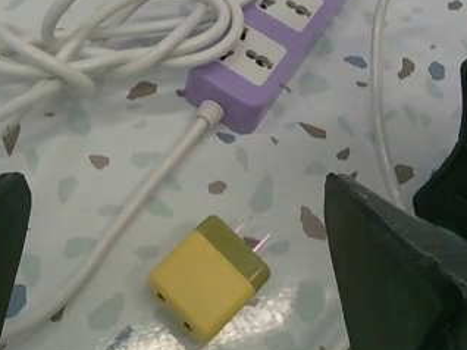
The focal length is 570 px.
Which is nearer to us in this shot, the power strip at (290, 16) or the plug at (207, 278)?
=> the plug
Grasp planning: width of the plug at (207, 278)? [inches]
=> 1.8in
